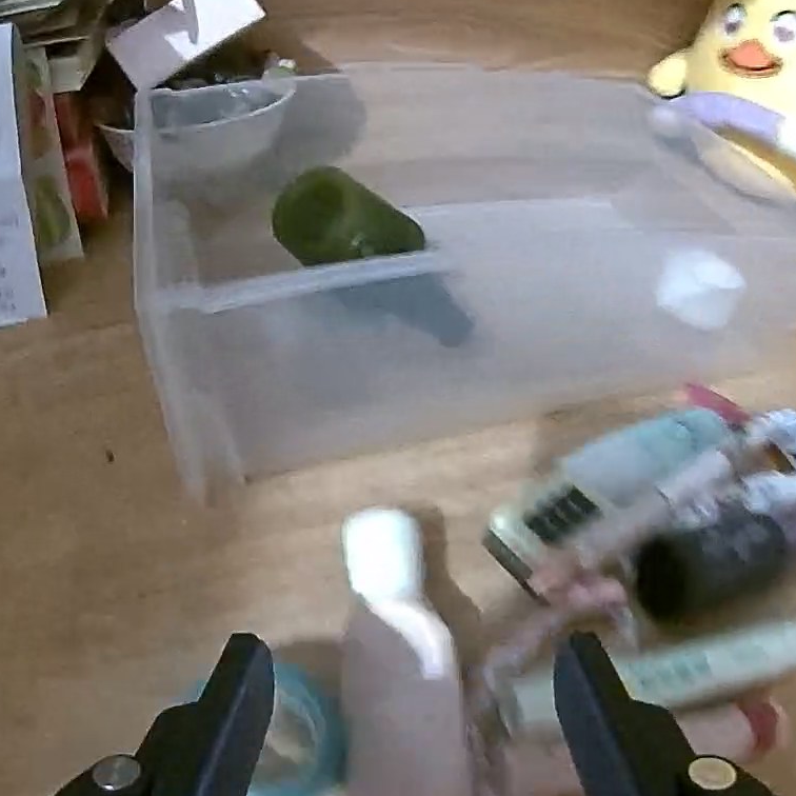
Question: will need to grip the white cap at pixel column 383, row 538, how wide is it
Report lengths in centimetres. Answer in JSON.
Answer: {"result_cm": 2.1}

